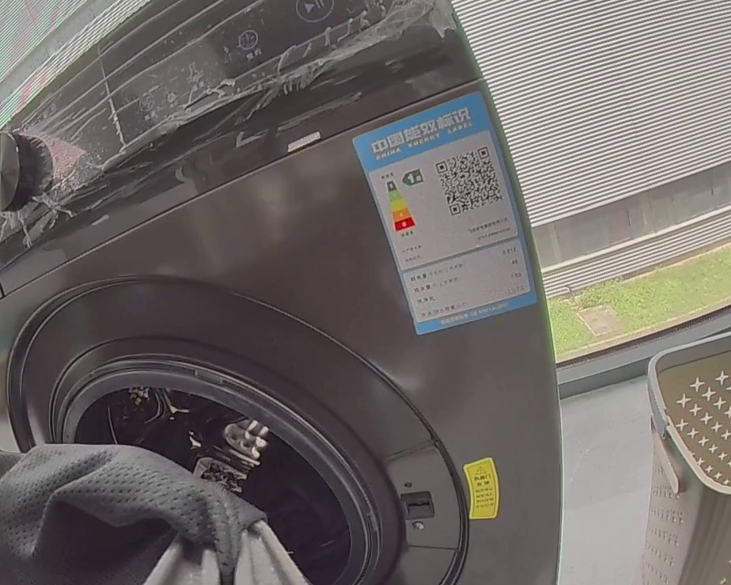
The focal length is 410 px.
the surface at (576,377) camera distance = 1017 mm.
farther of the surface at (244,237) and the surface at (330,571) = The surface at (330,571).
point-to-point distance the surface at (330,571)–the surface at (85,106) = 452 mm.
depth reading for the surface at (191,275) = 235 mm.
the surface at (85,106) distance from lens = 197 mm.
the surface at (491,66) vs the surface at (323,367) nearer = The surface at (323,367).
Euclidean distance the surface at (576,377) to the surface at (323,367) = 955 mm.
